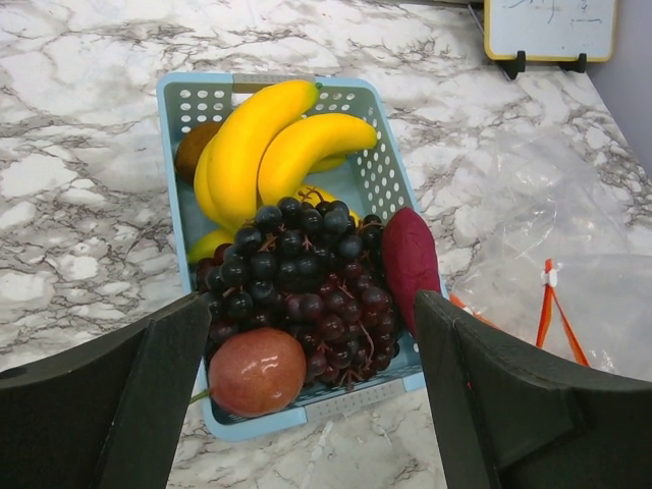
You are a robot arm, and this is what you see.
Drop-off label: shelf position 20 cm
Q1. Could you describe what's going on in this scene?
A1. A light blue plastic basket full of fruit and vegetables sits on a marble-patterned surface, with two dark gripper fingers reaching in from the bottom of the view. Clear plastic with orange-red strips lies to the right, and part of a yellow-framed white board stands at the top right.

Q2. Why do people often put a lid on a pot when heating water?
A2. A lid keeps heat from escaping, so the water boils sooner.

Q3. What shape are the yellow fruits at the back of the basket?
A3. They are long and curved, tapering toward the ends.

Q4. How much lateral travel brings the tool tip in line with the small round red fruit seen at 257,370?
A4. Left 38 millimetres.

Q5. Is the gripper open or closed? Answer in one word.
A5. Open

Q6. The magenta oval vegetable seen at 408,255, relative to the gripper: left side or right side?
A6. Right.

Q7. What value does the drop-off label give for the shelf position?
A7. The label gives a shelf position of 20 cm.

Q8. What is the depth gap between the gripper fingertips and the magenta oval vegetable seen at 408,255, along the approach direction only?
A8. 117 millimetres.

